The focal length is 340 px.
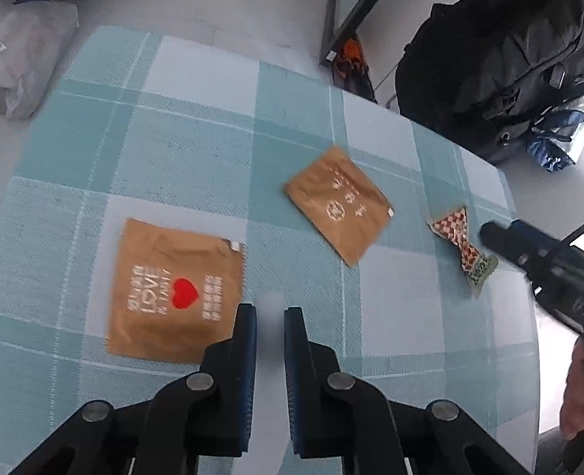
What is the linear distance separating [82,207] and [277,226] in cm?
10.6

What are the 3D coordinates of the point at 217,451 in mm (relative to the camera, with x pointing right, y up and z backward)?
(-16, -48, -63)

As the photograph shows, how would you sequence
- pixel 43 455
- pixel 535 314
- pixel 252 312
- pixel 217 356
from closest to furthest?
1. pixel 43 455
2. pixel 217 356
3. pixel 252 312
4. pixel 535 314

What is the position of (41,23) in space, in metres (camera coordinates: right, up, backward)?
(-0.555, 0.489, -0.486)

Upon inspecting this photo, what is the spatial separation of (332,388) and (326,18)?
1404mm

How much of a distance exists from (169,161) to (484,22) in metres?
0.531

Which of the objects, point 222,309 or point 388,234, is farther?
point 388,234

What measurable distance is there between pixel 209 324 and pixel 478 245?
24.1 centimetres

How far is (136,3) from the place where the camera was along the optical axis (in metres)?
0.779

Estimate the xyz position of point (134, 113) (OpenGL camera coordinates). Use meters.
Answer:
(-0.092, 0.073, -0.173)

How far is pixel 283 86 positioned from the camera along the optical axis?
9.12 inches

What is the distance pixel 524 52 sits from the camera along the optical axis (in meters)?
0.317

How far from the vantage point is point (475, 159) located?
322 millimetres

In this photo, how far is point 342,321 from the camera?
0.610 feet

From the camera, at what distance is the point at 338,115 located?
24.5 centimetres

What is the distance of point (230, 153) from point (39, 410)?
0.172 meters

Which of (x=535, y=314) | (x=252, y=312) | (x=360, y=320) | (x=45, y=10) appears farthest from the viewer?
(x=45, y=10)

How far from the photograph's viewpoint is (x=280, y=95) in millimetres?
227

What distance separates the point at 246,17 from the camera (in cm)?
95.1

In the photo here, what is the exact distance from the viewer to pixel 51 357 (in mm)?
114

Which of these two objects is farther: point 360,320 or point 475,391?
point 475,391

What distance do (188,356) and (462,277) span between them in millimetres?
212
